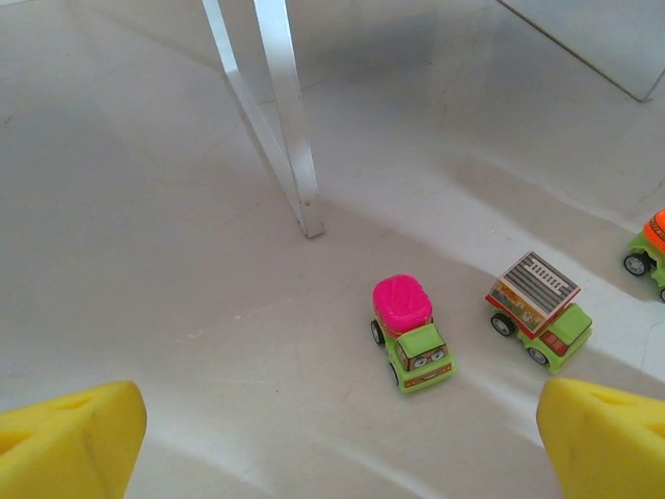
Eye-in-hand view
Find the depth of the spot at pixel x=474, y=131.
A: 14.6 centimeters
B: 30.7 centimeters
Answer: B: 30.7 centimeters
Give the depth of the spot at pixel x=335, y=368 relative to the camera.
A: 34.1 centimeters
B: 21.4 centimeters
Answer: B: 21.4 centimeters
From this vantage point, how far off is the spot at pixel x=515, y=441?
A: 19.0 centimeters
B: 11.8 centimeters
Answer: A: 19.0 centimeters
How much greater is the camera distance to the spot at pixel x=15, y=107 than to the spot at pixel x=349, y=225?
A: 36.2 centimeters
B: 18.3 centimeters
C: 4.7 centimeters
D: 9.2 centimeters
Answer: D: 9.2 centimeters
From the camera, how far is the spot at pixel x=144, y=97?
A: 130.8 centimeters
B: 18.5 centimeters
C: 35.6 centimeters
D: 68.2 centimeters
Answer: C: 35.6 centimeters
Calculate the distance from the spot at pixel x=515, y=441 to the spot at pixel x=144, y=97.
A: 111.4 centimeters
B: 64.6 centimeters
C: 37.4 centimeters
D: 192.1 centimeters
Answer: C: 37.4 centimeters
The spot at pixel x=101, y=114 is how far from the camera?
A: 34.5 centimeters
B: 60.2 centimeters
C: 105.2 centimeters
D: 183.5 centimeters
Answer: A: 34.5 centimeters
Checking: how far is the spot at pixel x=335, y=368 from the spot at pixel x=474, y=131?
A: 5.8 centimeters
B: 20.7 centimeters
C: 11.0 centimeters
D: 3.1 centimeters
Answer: B: 20.7 centimeters
